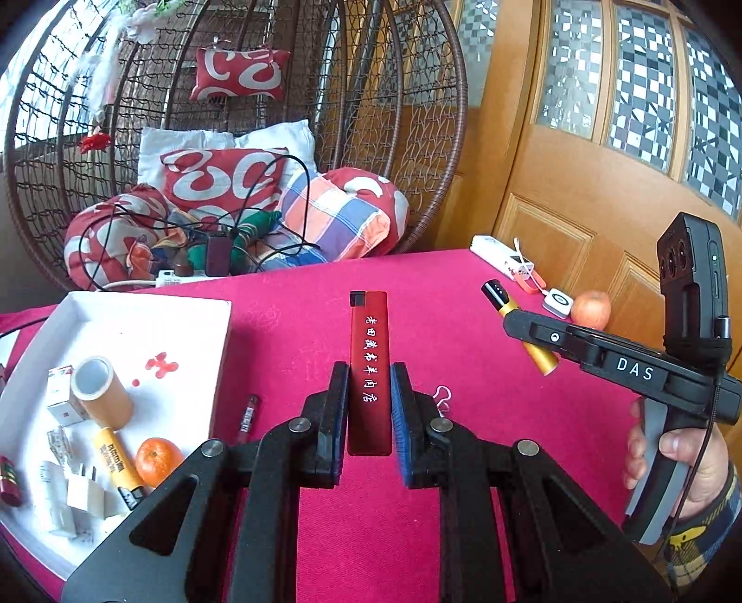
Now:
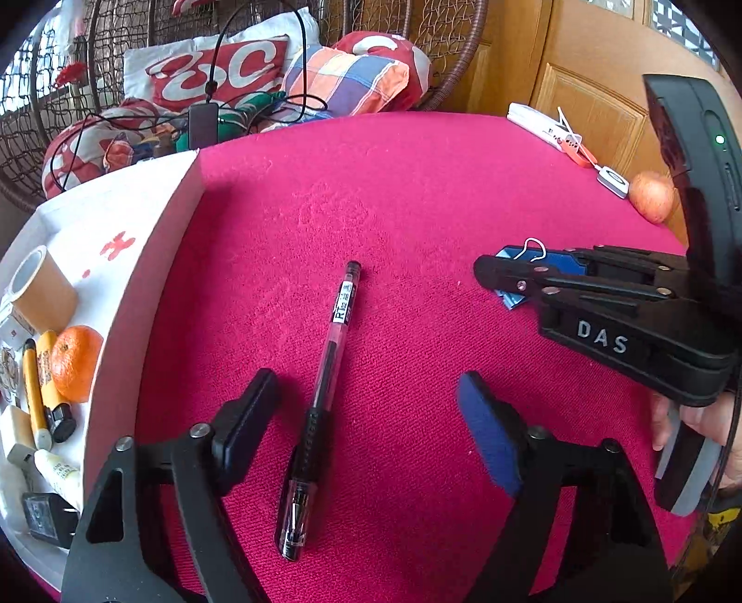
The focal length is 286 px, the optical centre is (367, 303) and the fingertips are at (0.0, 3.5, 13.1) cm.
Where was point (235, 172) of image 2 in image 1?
[251, 315]
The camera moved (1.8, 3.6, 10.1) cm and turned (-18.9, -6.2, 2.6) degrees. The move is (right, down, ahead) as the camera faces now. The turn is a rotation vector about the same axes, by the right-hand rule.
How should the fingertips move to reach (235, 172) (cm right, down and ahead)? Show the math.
Match in image 1: (251, 315)
Lens distortion: too large to triangulate
Estimated depth ≈ 22.8 cm
Right of the camera ≈ -12.4 cm
Down from the camera ≈ -12.3 cm
Offset = (right, down, depth) − fingertips = (-12.4, -12.3, 22.8) − (0.0, 3.5, 13.1) = (-12.4, -15.8, 9.7) cm
Between the fingers? no
